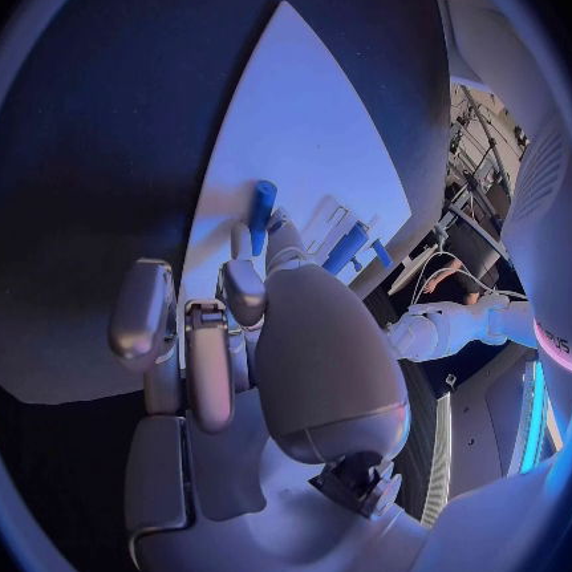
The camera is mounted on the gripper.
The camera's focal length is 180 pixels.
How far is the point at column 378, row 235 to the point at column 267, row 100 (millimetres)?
about 280 millimetres
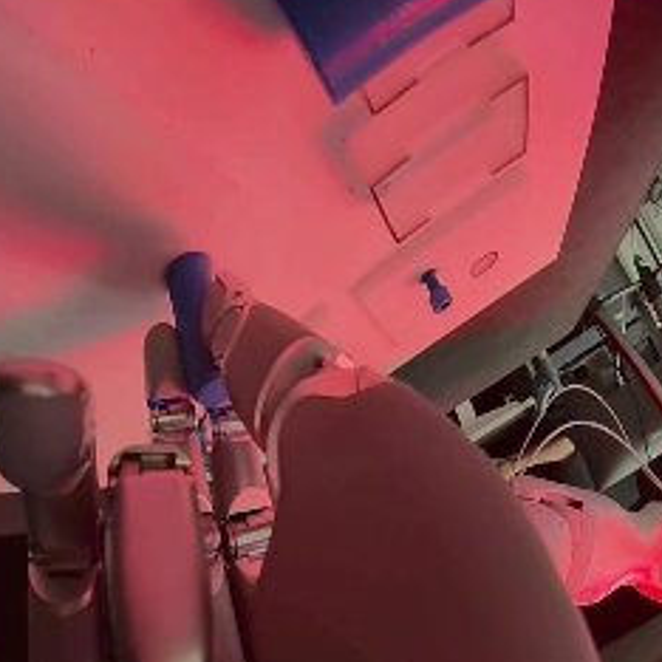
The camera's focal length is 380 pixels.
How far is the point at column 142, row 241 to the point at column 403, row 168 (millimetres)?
about 94 millimetres
